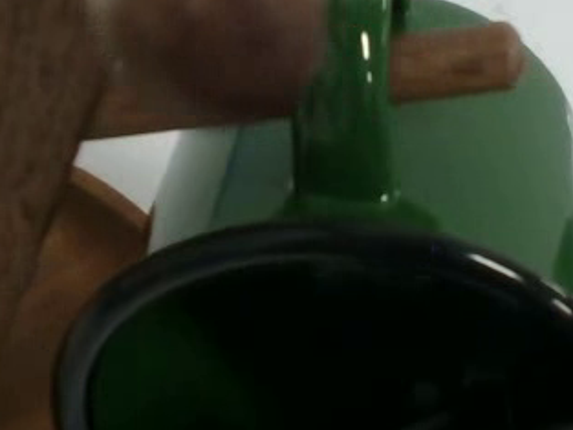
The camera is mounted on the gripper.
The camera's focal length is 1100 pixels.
### Tell me how far it is between the green mug seen at (436, 129) and the point at (335, 160). Reply in plain English. (Use "None" if it's out of view.)
It's about 2.3 cm.

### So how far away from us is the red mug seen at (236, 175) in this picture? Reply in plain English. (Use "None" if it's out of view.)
None

